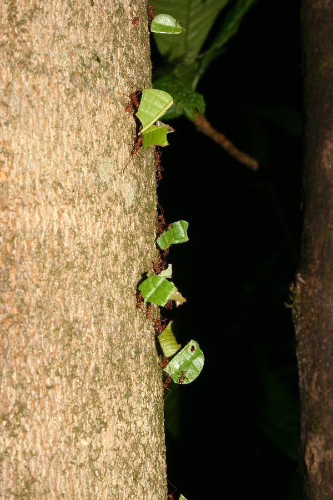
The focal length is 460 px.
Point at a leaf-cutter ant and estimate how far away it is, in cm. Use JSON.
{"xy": [158, 164], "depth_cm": 15.7}
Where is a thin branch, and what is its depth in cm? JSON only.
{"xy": [223, 141], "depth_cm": 24.9}
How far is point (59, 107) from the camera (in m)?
0.109
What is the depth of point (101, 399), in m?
0.110
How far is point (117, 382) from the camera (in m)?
0.113
